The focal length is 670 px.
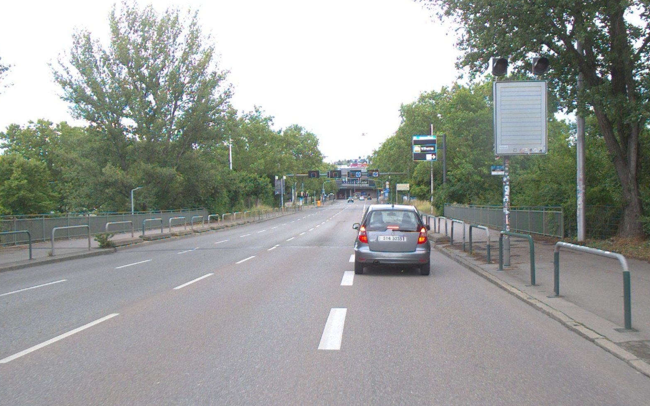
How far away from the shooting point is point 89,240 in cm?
3156

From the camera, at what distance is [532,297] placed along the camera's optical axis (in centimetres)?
1088

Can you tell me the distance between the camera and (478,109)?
59.8 metres

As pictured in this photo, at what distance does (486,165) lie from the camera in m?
58.1

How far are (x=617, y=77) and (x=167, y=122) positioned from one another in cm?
3782

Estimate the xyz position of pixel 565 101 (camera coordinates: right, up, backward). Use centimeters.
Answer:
(687, 276, -1886)

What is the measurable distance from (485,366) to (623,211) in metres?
16.4

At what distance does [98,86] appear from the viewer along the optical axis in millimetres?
51714

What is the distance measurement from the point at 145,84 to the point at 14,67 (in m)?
28.6

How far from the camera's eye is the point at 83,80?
201 feet

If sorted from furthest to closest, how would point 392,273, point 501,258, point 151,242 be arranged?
point 151,242, point 501,258, point 392,273

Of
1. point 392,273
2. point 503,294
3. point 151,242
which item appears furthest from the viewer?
point 151,242

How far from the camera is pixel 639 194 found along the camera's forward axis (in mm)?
20254

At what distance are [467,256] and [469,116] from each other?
1598 inches

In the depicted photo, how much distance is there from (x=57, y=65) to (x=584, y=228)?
143 ft

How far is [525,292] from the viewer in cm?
1142

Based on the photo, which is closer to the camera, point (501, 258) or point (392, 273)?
point (392, 273)

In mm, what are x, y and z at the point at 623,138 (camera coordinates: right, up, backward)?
(9618, 1995, -21199)

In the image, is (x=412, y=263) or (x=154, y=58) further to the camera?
(x=154, y=58)

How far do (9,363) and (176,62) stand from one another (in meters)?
57.4

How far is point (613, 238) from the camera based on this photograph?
20741 mm

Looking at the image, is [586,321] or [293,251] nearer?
[586,321]

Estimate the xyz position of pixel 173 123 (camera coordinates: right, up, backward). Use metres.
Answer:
(-12.82, 6.41, -57.38)
